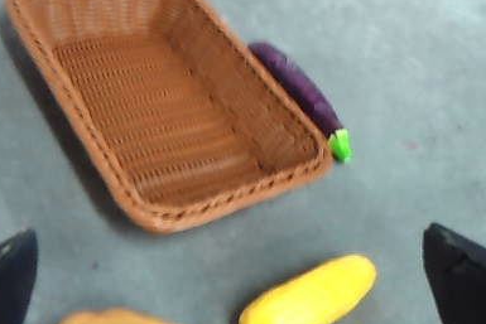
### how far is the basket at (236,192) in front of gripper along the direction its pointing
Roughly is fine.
Something like 273 millimetres.

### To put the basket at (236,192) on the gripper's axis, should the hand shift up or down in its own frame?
It's down in the gripper's frame.

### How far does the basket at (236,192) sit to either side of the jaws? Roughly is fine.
Just about 3 millimetres right.

